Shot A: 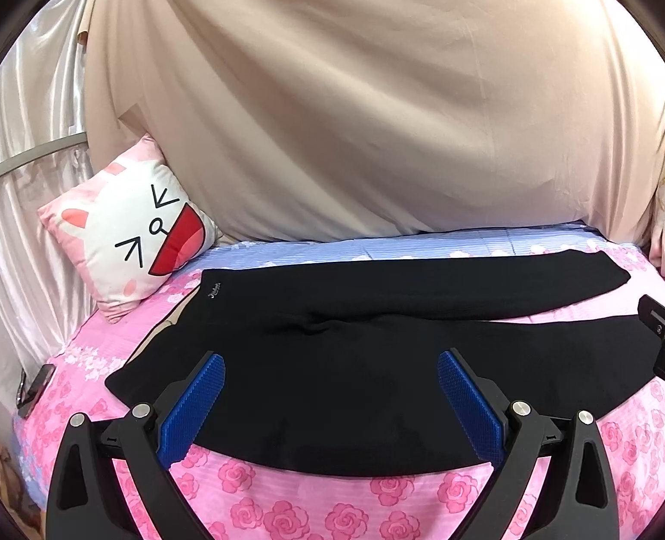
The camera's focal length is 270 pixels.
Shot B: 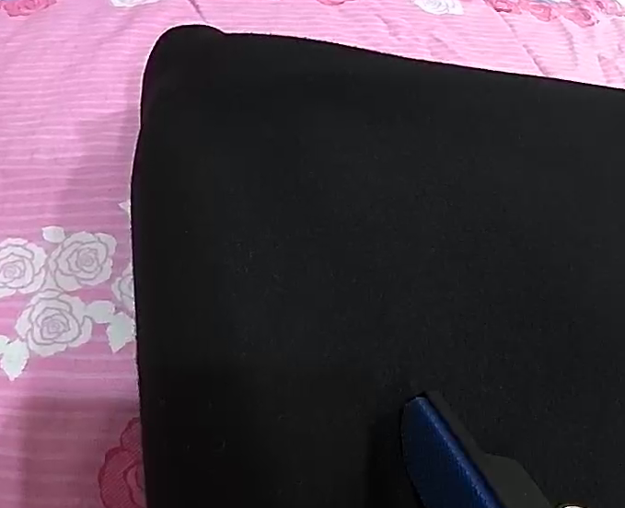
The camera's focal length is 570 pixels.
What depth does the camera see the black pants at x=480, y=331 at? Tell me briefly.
Its depth is about 13.3 cm.
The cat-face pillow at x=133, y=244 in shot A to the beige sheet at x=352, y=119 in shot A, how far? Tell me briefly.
Looks like 49.0 cm.
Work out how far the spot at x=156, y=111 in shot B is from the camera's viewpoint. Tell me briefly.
Roughly 16.8 cm.
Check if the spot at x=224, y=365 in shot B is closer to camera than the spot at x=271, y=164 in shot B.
yes
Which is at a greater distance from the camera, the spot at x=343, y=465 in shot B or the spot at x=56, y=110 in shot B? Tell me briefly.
I think the spot at x=56, y=110 in shot B.
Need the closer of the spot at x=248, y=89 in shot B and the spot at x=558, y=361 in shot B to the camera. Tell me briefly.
Looks like the spot at x=558, y=361 in shot B.
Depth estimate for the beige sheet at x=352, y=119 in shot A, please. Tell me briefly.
Close to 37.9 cm.
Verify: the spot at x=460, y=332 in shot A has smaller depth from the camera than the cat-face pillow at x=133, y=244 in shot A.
yes
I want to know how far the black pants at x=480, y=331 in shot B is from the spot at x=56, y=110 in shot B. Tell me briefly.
Roughly 20.3 cm in a straight line.
